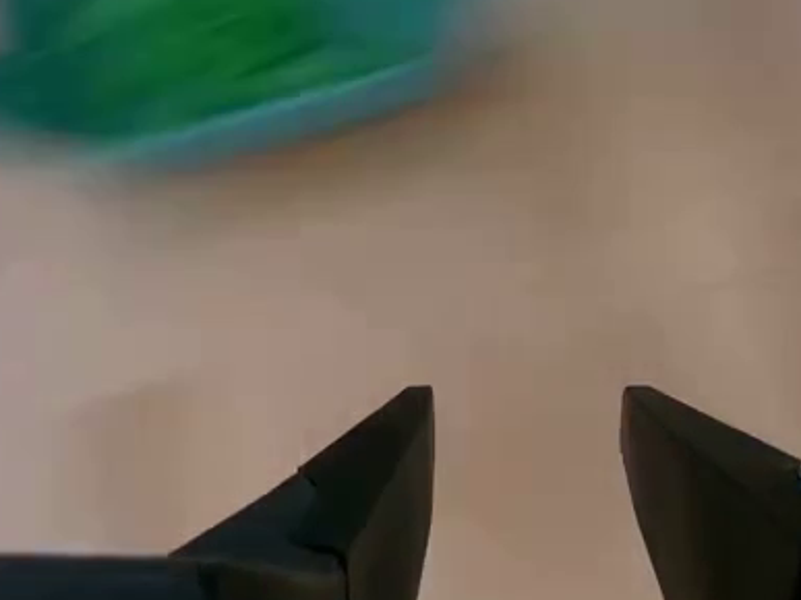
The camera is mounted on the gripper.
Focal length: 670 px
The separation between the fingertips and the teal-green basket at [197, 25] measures 17.4 cm.
